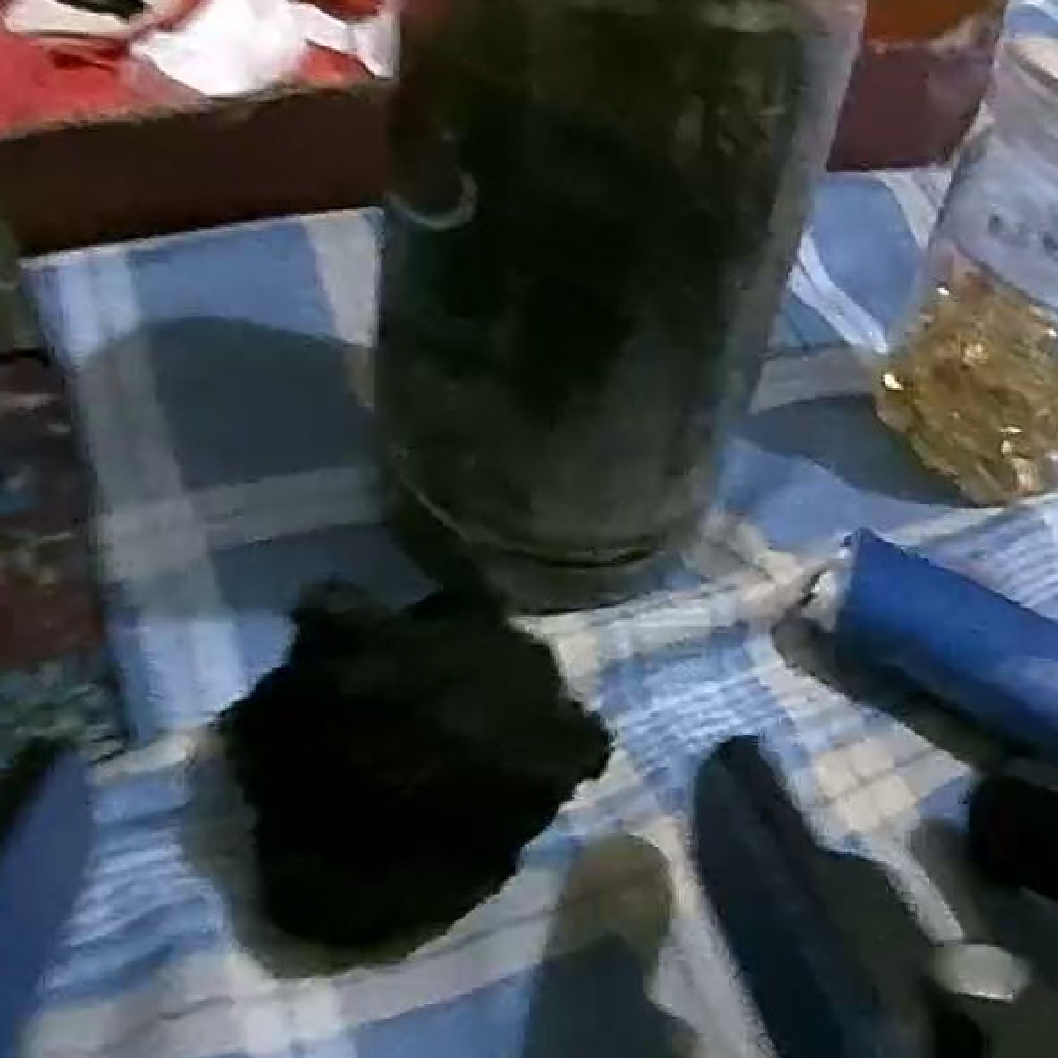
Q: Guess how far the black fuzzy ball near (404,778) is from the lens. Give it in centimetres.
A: 10.7 cm.
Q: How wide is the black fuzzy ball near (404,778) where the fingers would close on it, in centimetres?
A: 4.2 cm.
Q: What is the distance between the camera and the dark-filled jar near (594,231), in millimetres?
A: 118 mm.
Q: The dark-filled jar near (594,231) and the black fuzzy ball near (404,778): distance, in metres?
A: 0.062 m.
